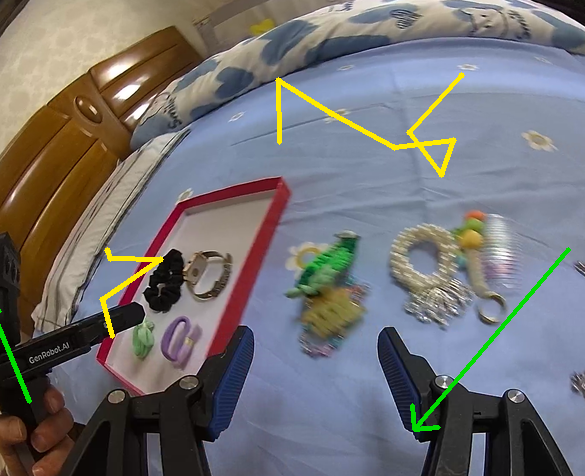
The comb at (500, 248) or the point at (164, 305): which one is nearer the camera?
the comb at (500, 248)
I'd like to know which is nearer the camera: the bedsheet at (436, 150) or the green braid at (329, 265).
the green braid
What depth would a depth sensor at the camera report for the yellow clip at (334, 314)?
17.5 centimeters
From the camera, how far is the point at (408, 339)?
16.1 centimeters
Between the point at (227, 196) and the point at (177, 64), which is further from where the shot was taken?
the point at (177, 64)
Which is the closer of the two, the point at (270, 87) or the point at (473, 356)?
the point at (473, 356)
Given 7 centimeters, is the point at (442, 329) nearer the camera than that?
no
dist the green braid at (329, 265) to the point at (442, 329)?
9.5 centimeters
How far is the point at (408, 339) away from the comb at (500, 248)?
10.9 centimeters
